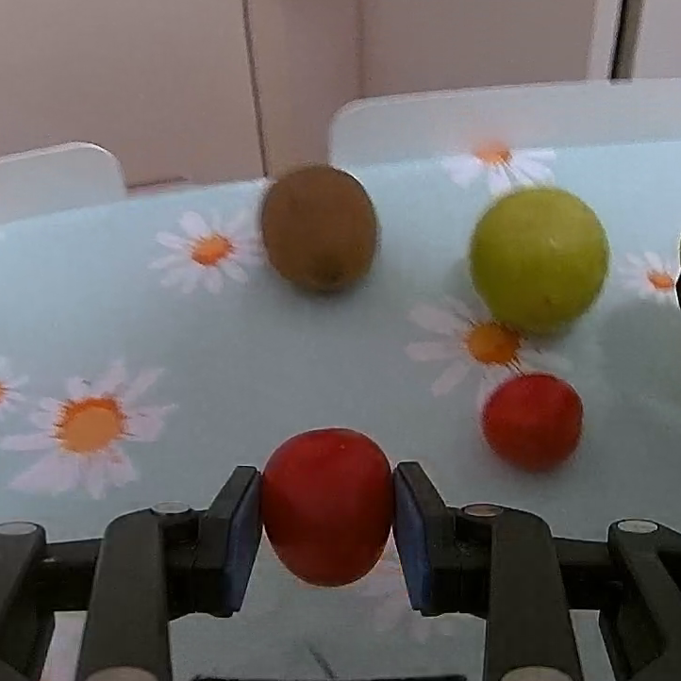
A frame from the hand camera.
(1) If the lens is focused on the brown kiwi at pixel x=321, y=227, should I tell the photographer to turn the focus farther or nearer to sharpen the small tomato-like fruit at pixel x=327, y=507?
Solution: nearer
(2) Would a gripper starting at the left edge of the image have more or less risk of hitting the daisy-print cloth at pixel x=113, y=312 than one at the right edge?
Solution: more
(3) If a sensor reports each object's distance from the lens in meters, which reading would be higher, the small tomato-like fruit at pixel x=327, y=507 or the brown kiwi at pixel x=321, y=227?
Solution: the brown kiwi
